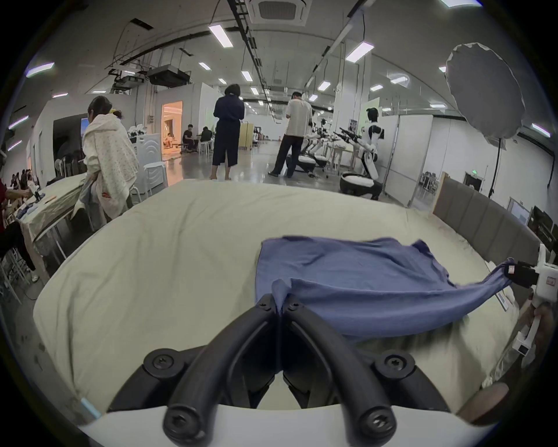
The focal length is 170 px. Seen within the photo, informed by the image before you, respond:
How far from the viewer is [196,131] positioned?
18.185ft

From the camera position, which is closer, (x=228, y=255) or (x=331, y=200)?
(x=228, y=255)

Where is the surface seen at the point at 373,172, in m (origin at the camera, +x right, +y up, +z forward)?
(1.607, 0.872, 2.422)

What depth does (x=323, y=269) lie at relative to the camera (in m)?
0.356

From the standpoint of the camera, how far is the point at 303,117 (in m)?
2.470

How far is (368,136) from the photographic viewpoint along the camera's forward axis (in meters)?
2.116

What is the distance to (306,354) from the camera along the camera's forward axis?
6.6 cm

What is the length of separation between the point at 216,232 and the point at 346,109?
653.0 centimetres

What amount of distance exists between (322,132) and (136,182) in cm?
440.5

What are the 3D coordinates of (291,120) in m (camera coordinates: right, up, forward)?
(0.222, 1.804, 2.498)

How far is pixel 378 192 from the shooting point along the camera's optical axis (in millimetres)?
2404

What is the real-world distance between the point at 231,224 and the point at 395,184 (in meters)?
3.470

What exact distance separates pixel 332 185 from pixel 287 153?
105.3cm

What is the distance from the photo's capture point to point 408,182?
2353 mm

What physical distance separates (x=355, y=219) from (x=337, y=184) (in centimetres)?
281.9

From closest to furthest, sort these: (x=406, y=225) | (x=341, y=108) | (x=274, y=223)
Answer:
(x=274, y=223)
(x=406, y=225)
(x=341, y=108)

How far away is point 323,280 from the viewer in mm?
315

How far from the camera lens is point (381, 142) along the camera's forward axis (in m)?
3.119

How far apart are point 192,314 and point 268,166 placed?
14.025 ft

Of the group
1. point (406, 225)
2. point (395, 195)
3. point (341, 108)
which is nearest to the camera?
point (406, 225)

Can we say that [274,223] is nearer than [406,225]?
Yes

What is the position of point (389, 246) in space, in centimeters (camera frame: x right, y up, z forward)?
(36.3, -7.2, 46.4)

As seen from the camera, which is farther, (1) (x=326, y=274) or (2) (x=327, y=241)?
(2) (x=327, y=241)
